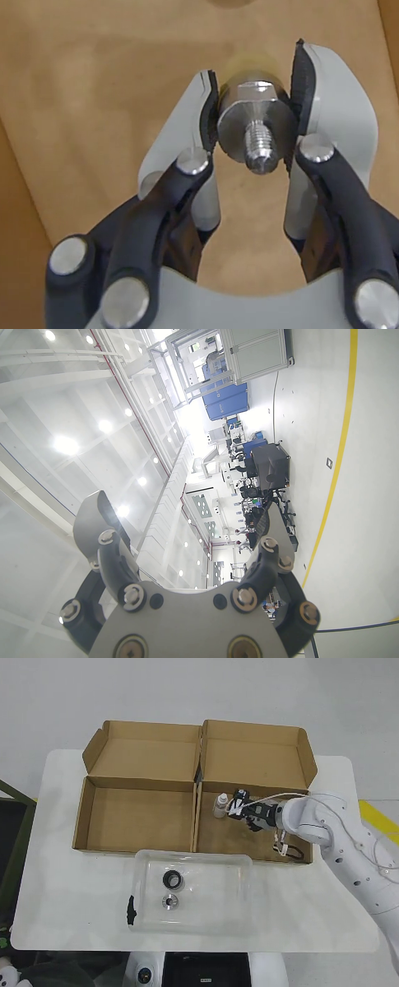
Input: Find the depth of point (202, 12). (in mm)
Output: approx. 162 mm
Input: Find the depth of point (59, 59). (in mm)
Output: approx. 177 mm
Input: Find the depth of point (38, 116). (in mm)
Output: approx. 188 mm
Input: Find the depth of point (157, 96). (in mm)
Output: approx. 180 mm
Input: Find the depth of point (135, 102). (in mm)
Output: approx. 182 mm
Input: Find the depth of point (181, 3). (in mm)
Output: approx. 161 mm
